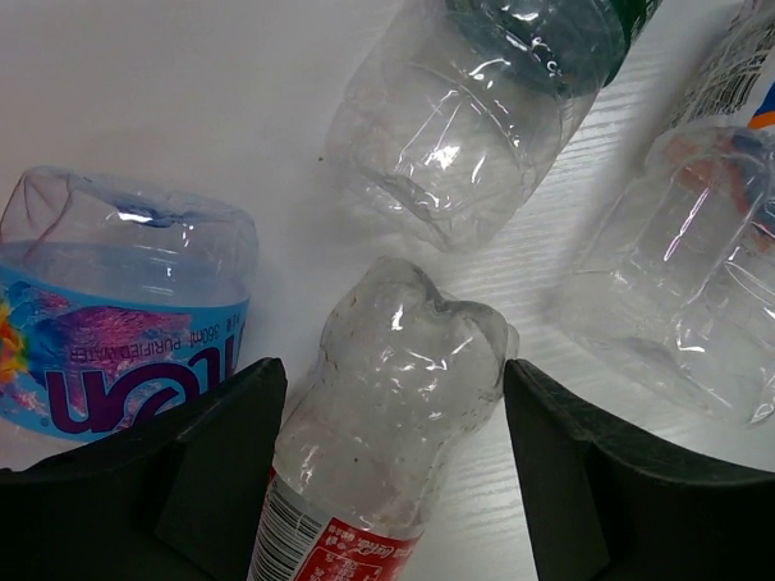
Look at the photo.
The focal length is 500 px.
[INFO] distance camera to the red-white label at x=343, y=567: 131 millimeters
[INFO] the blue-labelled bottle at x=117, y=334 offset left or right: 65 millimeters left
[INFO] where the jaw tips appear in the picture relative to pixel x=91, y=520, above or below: above
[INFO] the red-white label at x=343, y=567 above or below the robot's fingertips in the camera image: below
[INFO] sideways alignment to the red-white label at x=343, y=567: 13 millimeters left
